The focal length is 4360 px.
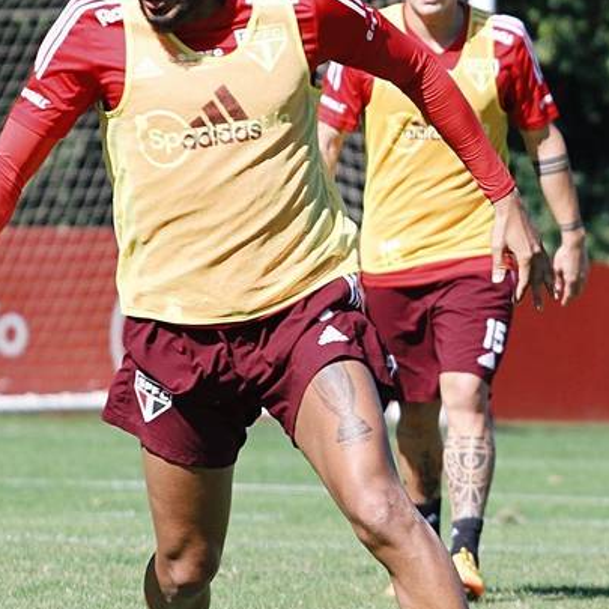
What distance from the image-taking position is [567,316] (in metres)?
41.7

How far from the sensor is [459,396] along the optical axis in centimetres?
1738

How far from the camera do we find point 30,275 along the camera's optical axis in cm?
3837

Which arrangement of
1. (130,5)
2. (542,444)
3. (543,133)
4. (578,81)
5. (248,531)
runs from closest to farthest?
1. (130,5)
2. (543,133)
3. (248,531)
4. (542,444)
5. (578,81)

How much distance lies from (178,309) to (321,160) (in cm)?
65

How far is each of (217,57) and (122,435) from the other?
2642 centimetres

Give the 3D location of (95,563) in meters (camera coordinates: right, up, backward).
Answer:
(-0.89, -1.10, -18.61)

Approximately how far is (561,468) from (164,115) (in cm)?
2221

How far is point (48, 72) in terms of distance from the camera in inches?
405

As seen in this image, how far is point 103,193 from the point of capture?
41.3 meters

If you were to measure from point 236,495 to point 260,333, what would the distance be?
15555 mm

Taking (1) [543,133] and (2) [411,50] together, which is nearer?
(2) [411,50]

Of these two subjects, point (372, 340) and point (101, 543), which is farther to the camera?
point (101, 543)

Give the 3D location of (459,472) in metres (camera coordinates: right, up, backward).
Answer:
(0.62, -0.67, -17.37)

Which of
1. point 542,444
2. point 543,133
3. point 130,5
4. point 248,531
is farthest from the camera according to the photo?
point 542,444

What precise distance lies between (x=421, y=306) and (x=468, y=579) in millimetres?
1626

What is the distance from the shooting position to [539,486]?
94.8ft

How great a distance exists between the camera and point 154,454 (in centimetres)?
1056

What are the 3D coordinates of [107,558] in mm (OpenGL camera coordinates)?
(-856, -1105, -18958)

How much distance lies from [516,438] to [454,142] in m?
28.0

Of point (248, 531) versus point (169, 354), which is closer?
point (169, 354)

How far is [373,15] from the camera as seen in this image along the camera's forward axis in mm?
10811

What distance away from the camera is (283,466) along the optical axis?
101 feet
